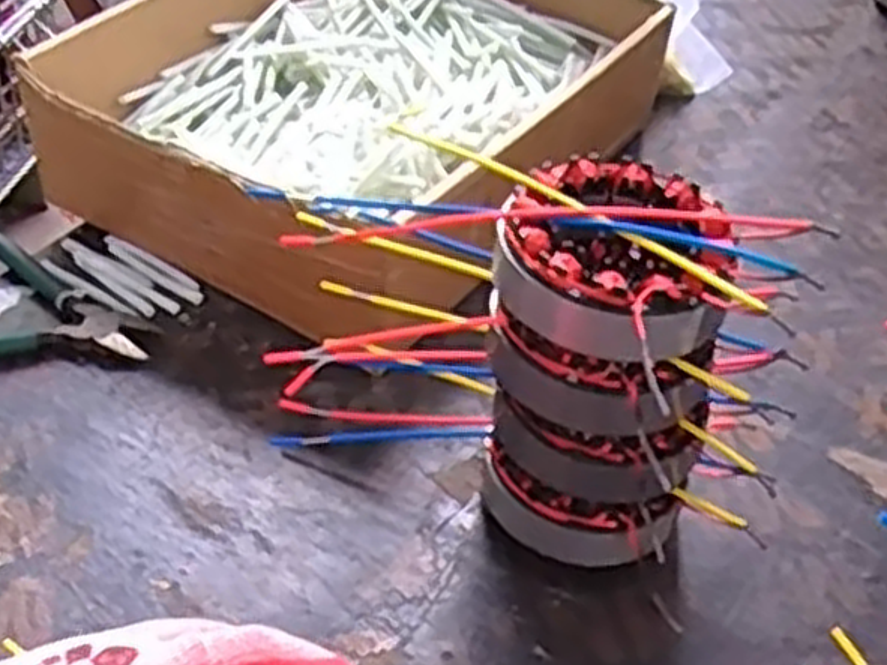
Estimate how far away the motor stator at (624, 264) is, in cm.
41.1
